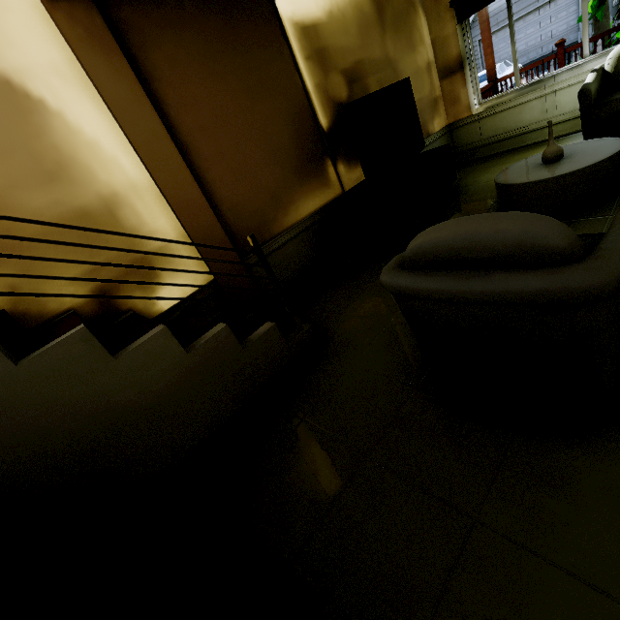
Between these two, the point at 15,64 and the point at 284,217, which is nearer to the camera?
the point at 15,64

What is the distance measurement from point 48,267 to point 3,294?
987 millimetres

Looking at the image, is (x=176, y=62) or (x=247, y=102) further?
(x=247, y=102)

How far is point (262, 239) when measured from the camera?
125 inches

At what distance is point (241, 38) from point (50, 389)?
3.27 meters

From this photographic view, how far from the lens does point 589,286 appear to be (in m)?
0.82

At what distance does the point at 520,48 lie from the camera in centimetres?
1906

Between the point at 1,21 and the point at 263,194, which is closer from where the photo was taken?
the point at 1,21

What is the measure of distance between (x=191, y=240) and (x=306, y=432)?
191cm

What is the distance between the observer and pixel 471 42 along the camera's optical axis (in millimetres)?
4480

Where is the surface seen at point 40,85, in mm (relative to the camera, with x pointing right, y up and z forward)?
(-1775, 1475, 2039)

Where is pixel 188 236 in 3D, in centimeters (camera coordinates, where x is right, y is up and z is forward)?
(-106, 64, 271)

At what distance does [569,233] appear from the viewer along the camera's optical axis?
2.95 ft

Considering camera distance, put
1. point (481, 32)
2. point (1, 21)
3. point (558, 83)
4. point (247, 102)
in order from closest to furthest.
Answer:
1. point (1, 21)
2. point (247, 102)
3. point (558, 83)
4. point (481, 32)

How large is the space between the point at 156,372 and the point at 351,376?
1.16m

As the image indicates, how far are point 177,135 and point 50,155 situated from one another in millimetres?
915

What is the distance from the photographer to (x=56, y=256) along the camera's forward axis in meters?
2.16

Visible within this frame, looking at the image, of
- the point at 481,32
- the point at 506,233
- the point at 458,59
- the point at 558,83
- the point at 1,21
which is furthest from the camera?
the point at 481,32

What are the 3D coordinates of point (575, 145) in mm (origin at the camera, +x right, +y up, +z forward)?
(2403, 1484, 2801)

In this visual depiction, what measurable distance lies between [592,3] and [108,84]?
6508 mm

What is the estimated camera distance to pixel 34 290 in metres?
2.10

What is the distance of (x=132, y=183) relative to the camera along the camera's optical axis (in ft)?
7.92

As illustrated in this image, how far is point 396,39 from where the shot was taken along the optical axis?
4246 mm
